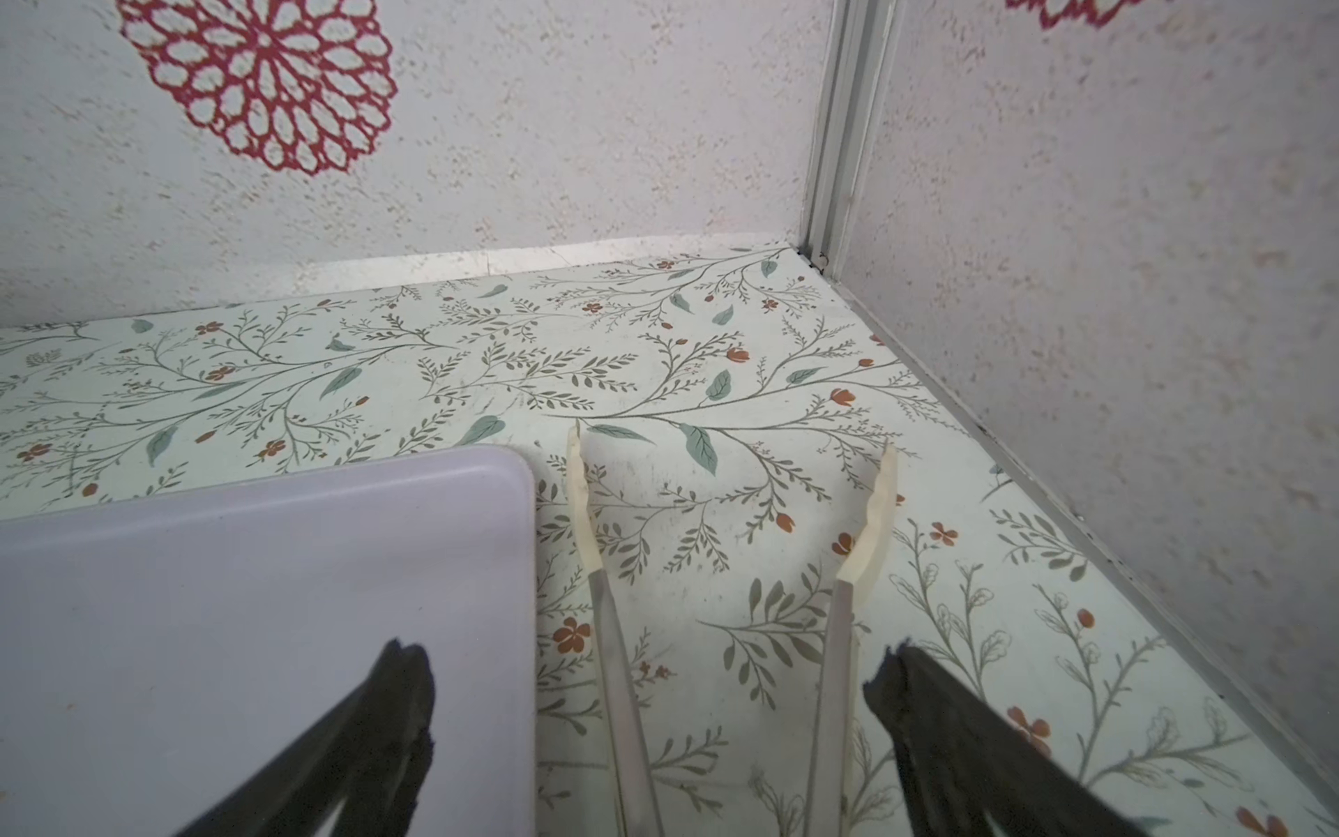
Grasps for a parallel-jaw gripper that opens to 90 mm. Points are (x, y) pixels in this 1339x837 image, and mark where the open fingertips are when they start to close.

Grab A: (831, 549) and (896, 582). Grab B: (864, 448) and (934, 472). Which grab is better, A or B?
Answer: A

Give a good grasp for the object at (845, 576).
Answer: [[834, 522], [913, 558]]

